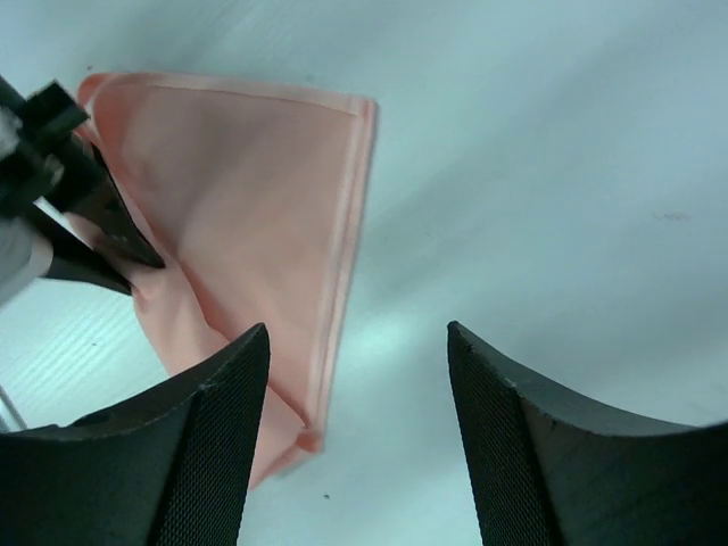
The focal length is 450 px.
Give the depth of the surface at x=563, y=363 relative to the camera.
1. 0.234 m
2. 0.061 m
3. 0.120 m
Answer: 1
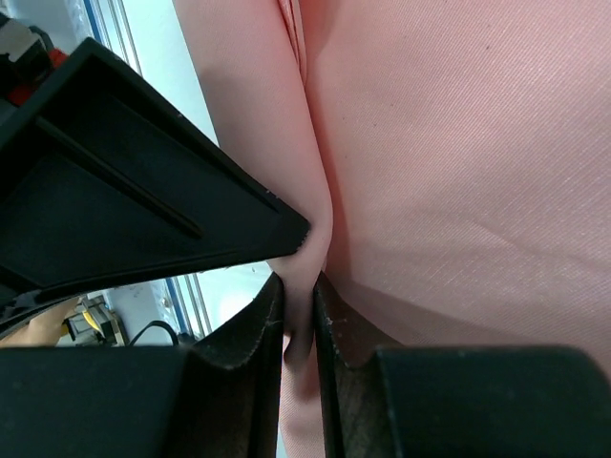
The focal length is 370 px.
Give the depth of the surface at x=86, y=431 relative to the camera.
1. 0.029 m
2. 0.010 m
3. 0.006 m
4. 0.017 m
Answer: 1
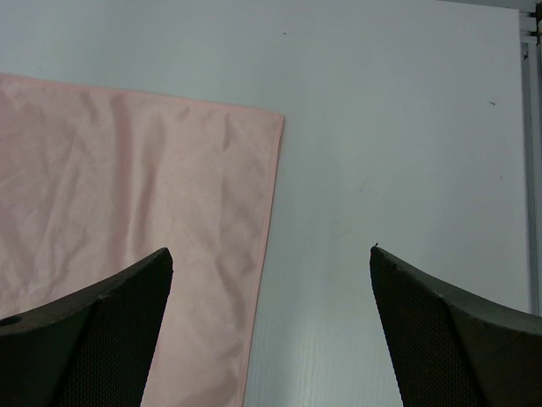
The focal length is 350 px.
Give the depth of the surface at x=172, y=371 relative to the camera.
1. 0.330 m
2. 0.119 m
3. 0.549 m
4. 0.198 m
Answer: 1
